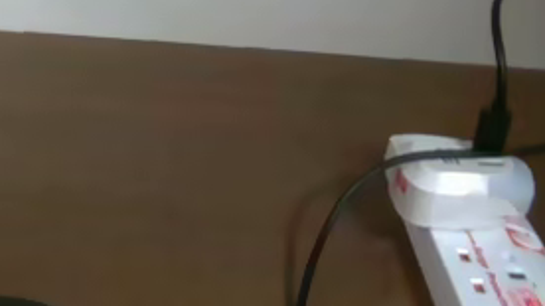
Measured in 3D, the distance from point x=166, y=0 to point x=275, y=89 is 5.5 inches.
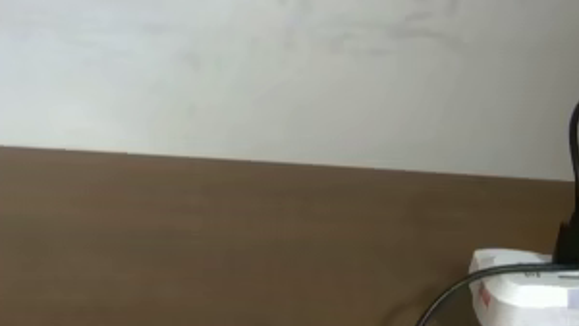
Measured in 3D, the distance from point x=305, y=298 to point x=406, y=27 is 11.1 inches.
